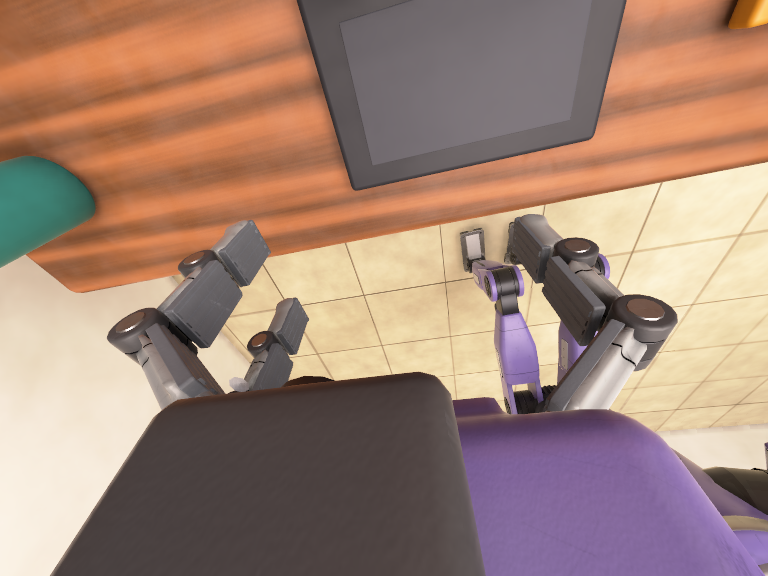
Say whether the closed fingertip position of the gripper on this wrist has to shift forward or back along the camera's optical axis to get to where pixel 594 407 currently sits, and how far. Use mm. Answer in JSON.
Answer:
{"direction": "back", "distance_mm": 84}

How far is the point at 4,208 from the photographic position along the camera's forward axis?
0.259 m

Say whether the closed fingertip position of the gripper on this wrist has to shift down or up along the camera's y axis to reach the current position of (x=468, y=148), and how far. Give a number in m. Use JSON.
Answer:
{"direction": "up", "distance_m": 0.128}

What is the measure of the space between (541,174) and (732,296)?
76.76 inches

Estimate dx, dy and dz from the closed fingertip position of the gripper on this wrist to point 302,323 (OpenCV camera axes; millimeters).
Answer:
(-56, 40, 22)

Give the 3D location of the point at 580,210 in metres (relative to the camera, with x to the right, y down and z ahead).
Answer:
(0.801, -0.316, 1.120)

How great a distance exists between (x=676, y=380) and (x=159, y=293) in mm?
3203

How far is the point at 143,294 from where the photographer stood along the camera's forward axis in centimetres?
121.0

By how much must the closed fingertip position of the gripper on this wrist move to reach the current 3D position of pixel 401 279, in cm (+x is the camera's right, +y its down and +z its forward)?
(8.2, -2.4, 120.5)

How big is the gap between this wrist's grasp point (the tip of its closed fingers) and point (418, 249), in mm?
1114

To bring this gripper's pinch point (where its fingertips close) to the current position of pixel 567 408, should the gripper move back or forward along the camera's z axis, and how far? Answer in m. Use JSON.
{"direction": "back", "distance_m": 0.085}

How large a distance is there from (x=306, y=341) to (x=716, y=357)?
2578 millimetres

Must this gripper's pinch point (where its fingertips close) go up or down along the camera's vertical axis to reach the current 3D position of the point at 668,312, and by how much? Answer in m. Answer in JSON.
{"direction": "down", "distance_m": 0.025}

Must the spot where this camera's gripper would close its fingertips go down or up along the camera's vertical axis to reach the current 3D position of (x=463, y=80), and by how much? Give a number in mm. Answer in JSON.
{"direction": "up", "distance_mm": 171}

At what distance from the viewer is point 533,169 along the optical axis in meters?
0.314

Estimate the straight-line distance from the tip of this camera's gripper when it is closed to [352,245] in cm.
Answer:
110.6

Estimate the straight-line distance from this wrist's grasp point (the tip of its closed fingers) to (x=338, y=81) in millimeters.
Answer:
204

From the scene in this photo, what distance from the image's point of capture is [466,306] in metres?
1.472

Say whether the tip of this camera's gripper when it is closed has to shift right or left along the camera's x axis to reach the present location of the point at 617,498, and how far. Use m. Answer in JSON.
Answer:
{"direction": "right", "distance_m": 0.022}

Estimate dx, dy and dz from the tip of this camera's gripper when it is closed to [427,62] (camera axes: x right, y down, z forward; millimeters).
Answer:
(34, -181, 88)
